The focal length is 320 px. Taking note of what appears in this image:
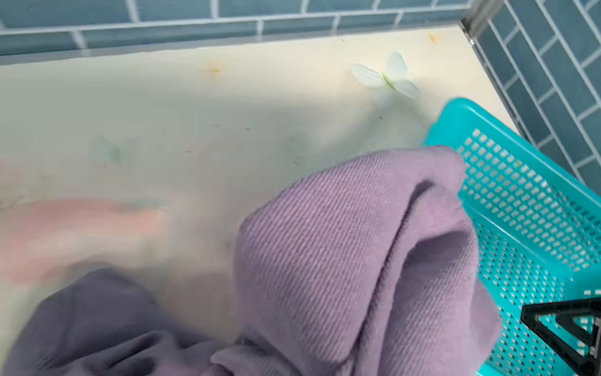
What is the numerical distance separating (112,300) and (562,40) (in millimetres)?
661

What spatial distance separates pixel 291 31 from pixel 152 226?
321 mm

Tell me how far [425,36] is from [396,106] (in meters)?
0.17

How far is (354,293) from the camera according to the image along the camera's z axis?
8.6cm

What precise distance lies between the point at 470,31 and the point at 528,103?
0.574 ft

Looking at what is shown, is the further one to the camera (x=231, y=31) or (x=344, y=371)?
(x=231, y=31)

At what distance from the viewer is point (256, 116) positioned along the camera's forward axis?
41.6 cm

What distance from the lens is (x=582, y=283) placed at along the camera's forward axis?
1.303ft

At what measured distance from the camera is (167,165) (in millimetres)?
369

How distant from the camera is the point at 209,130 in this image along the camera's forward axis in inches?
15.56

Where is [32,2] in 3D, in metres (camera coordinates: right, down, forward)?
(-0.249, -0.163, 0.357)

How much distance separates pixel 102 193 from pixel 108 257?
0.198ft

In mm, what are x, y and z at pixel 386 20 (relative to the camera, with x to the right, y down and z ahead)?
(146, -258, 541)

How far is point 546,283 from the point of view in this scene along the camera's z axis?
41.3cm

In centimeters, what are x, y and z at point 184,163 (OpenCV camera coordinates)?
(-12.2, -2.3, 37.4)

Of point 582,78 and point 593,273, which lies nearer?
point 593,273

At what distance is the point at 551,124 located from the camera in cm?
51.4

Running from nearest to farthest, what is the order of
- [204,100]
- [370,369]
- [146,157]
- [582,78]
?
[370,369], [146,157], [204,100], [582,78]

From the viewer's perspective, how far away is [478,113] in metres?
0.34

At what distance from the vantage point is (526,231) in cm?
41.2

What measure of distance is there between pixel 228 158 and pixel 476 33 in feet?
1.74

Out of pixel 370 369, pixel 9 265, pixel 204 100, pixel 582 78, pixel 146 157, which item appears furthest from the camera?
pixel 582 78

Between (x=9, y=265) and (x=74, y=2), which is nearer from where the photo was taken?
(x=9, y=265)
